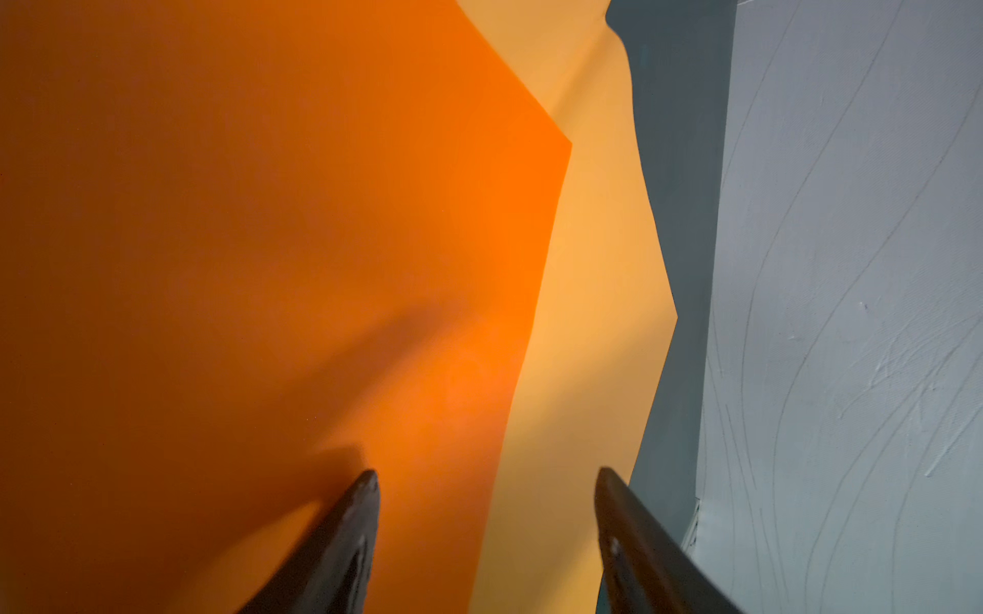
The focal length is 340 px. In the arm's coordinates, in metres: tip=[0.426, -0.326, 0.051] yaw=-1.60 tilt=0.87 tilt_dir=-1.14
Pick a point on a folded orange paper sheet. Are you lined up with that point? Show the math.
Folded orange paper sheet: pixel (266, 239)
Going straight down, the gripper lands at: (414, 450)
Gap right in the picture: about -0.040 m
Gap up in the picture: about 0.064 m
Picture right, in the arm's axes = (cos(yaw), sin(yaw)) = (cos(-1.60), sin(-1.60)) = (-0.029, -1.000)
Picture up, in the arm's axes = (-sin(yaw), cos(yaw)) = (1.000, -0.029)
Move = gap right * picture right + gap up * picture up = -0.040 * (-0.029, -1.000) + 0.064 * (1.000, -0.029) = (0.065, 0.038) m
Goal = tip + move = (0.426, -0.326) + (0.065, 0.038) = (0.491, -0.288) m
Distance to move = sqrt(0.065^2 + 0.038^2) = 0.075 m
Lined up (within 0.02 m)? 0.075 >= 0.02, so no
